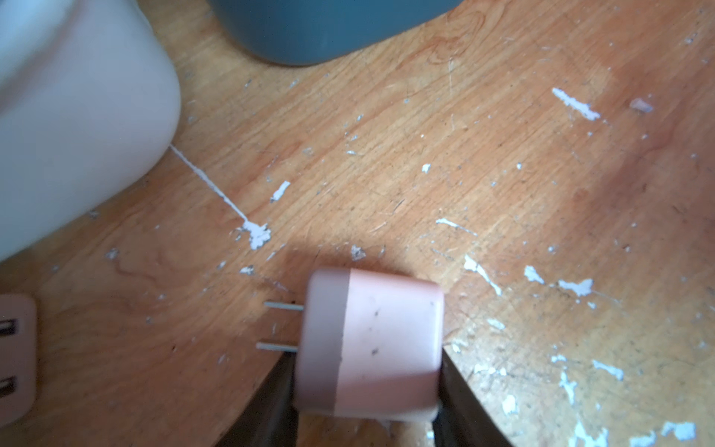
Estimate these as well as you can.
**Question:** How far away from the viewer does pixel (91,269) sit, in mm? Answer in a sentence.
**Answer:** Pixel (91,269) sits 100 millimeters from the camera.

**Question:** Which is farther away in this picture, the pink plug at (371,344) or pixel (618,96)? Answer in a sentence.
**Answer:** Looking at the pink plug at (371,344) and pixel (618,96), the one further back is pixel (618,96).

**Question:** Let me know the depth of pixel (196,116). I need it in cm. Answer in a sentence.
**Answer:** Looking through the camera, pixel (196,116) is about 11.6 centimeters away.

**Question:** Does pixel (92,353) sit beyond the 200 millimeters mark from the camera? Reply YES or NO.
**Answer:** NO

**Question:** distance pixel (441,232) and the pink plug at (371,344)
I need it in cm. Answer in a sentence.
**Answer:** In the real scene, pixel (441,232) and the pink plug at (371,344) are separated by 5.8 centimeters, point to point.

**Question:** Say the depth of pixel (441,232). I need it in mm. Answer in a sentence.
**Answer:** Pixel (441,232) has a depth from the camera of 113 millimeters.

